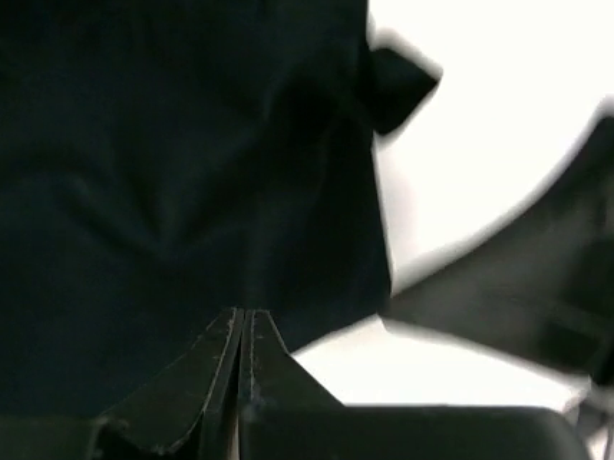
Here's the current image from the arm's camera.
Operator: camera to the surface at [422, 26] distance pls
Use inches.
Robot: 13.1
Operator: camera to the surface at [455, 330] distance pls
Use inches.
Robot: 8.5
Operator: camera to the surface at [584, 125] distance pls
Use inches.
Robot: 19.8
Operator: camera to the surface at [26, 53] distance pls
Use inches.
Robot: 7.3
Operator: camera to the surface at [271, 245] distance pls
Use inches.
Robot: 10.9
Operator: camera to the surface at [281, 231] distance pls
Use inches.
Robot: 11.0
